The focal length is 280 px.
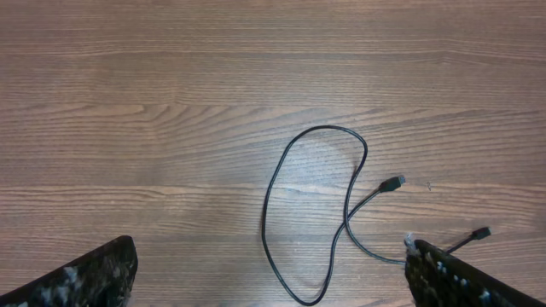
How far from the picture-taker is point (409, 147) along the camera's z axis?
43.1 cm

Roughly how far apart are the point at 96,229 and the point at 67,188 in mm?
75

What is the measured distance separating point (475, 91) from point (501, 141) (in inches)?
3.51

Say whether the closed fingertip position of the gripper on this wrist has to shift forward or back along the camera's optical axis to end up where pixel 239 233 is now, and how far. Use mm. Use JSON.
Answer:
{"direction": "forward", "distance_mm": 301}

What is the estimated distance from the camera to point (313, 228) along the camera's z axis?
0.402 meters

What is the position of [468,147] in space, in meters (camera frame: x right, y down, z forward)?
(0.308, -0.010, 0.436)

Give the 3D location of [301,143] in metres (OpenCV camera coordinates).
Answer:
(0.042, -0.016, 0.423)

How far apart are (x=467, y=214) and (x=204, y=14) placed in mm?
521

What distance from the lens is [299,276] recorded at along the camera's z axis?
0.390 metres

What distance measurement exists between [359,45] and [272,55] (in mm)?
146

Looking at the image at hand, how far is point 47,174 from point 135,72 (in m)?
0.196

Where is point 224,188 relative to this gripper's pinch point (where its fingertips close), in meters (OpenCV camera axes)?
(-0.071, 0.017, 0.311)

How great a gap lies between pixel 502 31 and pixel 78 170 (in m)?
0.725

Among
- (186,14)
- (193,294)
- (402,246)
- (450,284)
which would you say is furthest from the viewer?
(186,14)

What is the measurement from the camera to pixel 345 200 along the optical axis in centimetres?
41.1

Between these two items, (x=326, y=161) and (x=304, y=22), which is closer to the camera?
(x=326, y=161)

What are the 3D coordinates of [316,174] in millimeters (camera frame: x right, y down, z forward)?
(64, 30, 416)

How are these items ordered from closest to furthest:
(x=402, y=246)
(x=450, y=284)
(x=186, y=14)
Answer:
(x=450, y=284) → (x=402, y=246) → (x=186, y=14)

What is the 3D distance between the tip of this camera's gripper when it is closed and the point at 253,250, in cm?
31.6

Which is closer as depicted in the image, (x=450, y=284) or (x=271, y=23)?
(x=450, y=284)

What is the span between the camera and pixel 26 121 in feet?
1.344

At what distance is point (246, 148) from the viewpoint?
0.418 meters

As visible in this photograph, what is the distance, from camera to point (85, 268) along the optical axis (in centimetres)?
7.0

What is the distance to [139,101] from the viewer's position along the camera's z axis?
0.423m

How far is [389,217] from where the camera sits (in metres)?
0.410

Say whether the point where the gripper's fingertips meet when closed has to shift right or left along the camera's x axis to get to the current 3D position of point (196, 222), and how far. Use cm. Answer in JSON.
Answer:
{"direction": "left", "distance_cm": 11.0}
